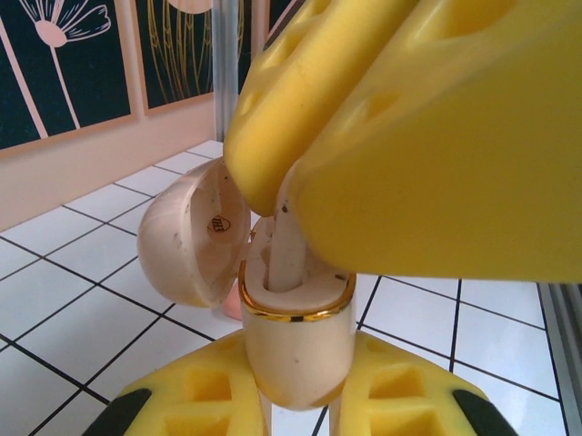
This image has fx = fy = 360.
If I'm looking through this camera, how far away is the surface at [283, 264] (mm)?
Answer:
67 millimeters
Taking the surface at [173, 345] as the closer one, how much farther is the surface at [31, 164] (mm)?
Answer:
150 millimeters
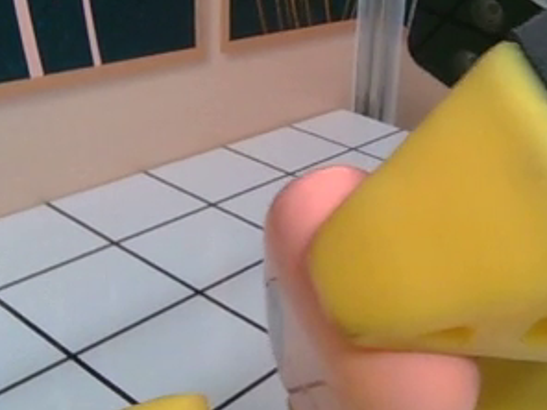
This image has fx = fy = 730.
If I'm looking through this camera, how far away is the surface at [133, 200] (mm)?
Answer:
674 millimeters
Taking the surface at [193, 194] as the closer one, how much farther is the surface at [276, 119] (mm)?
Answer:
157 millimeters
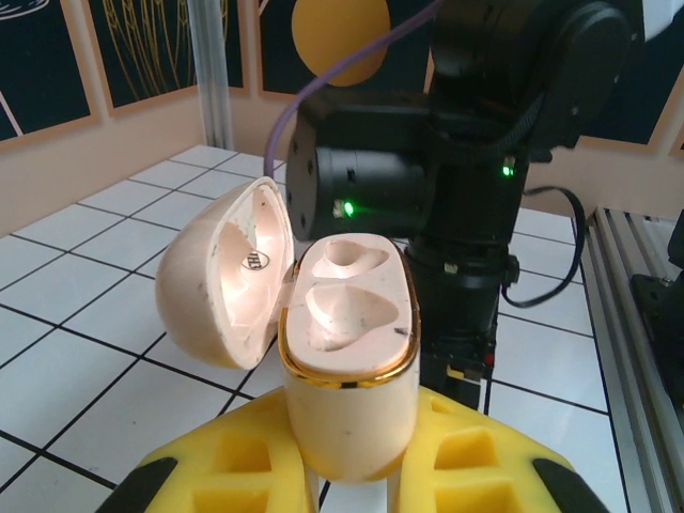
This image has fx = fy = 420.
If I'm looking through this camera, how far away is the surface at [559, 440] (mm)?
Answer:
331 millimeters
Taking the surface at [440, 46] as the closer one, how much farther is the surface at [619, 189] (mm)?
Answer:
467 millimeters
